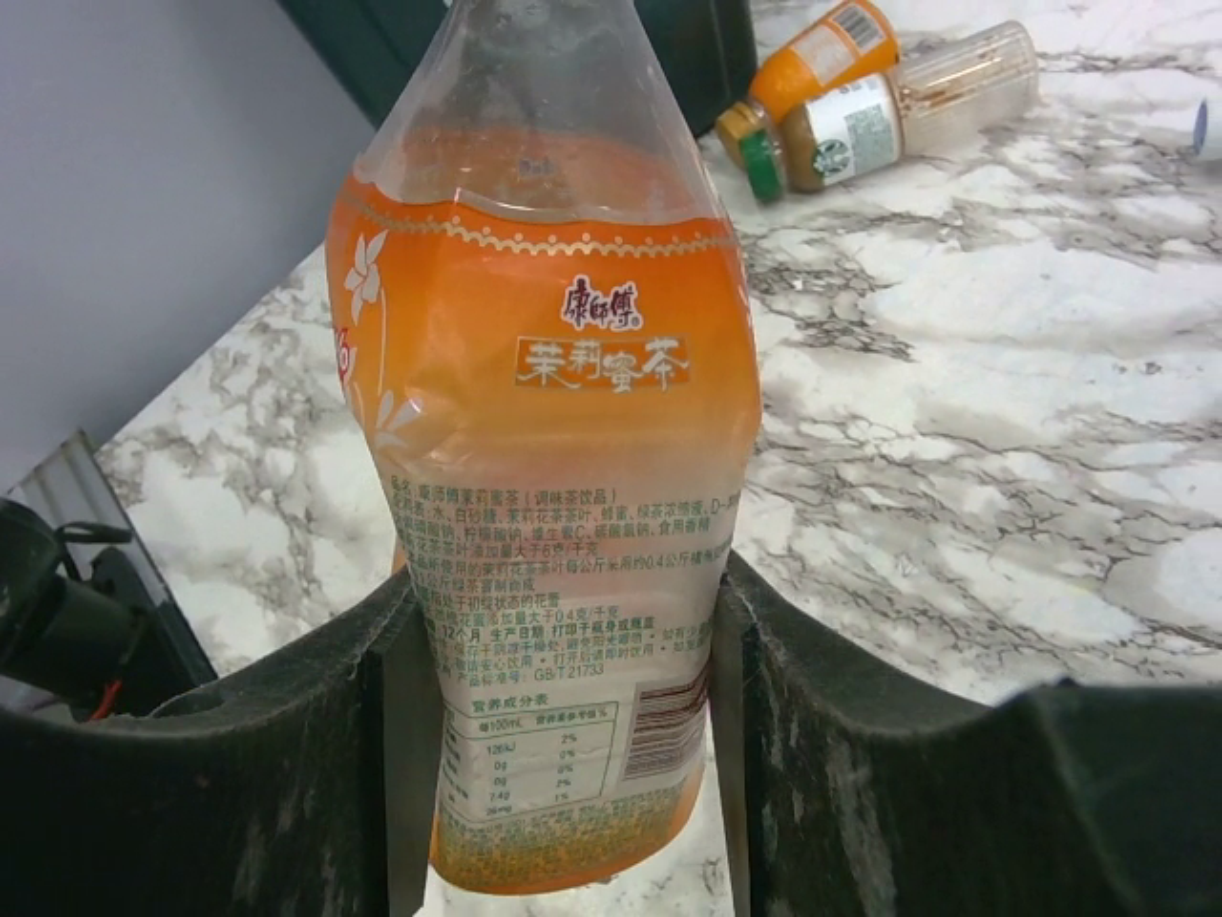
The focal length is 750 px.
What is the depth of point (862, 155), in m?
0.45
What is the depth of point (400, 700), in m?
0.09
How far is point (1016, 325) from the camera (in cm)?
37.5
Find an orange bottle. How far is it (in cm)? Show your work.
Location: (545, 352)
Opposite edges: (375, 463), (759, 410)
Span in the image = √((759 − 375)² + (463 − 410)²) = 388 px
True span ≈ 5.4 cm
Distance from the camera = focal length × true span ÷ span in the image = 750 × 5.4 ÷ 388 = 10.4 cm
